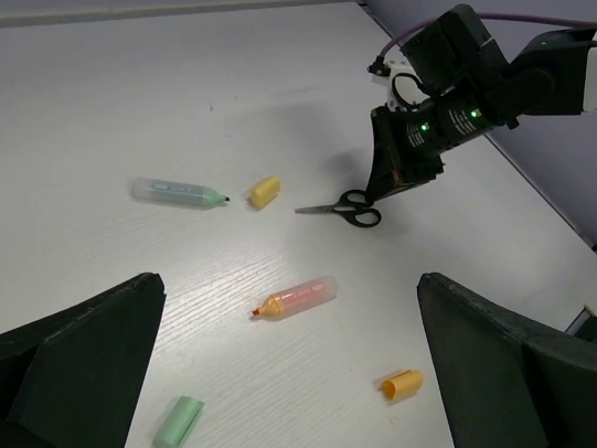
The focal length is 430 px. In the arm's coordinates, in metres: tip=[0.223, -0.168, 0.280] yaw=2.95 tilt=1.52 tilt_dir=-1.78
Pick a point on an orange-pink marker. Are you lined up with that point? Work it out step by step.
Orange-pink marker: pixel (298, 296)
Where the gripper would land if lowered straight down: (191, 433)
Gap right in the image: about 0.089 m
Gap up in the image: about 0.138 m
Image right, in the arm's axes = (cos(yaw), sin(yaw)) = (cos(2.95), sin(2.95)) = (-0.982, 0.190)
Image up, in the arm's axes = (-sin(yaw), cos(yaw)) = (-0.190, -0.982)
Move = gap right * image right + gap up * image up = 0.089 * (-0.982, 0.190) + 0.138 * (-0.190, -0.982) = (-0.114, -0.119) m
Goal = tip + move = (0.223, -0.168) + (-0.114, -0.119) = (0.109, -0.287) m
Length of the move = sqrt((-0.114)^2 + (-0.119)^2) = 0.165 m
Lined up (within 0.02 m)? 0.165 >= 0.02, so no
